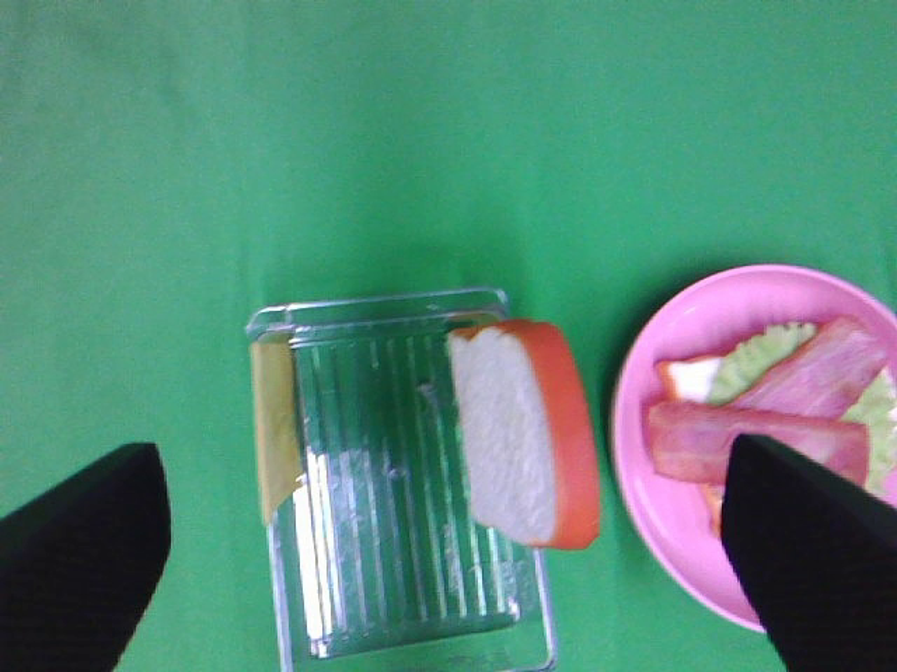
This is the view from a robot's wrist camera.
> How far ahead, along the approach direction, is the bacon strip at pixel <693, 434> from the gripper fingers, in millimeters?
234 mm
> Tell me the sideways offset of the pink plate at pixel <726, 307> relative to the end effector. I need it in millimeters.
Right 174 mm
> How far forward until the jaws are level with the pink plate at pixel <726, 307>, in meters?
0.289 m
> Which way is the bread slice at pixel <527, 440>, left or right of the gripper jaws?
Right
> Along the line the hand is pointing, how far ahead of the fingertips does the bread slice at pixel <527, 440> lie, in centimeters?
14.7 cm
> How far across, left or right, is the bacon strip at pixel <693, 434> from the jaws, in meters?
Right 0.141 m
